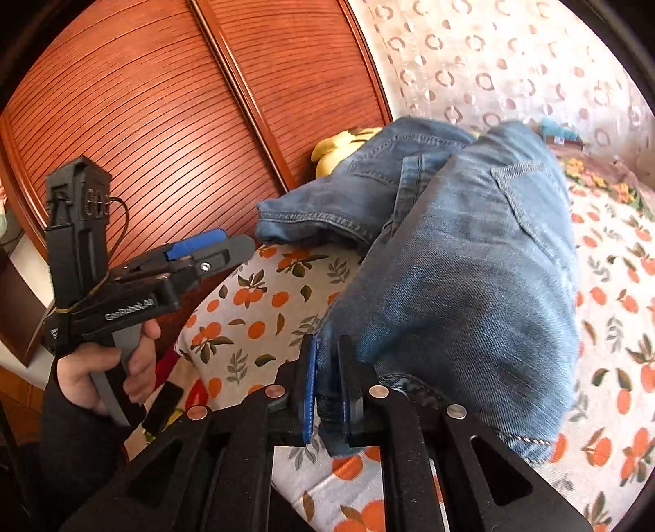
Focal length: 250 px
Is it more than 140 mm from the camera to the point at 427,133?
Yes
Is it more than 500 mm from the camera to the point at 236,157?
Yes
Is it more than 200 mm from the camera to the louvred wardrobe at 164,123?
Yes
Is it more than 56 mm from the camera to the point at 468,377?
Yes
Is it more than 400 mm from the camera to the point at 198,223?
Yes
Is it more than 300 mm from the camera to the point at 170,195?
Yes
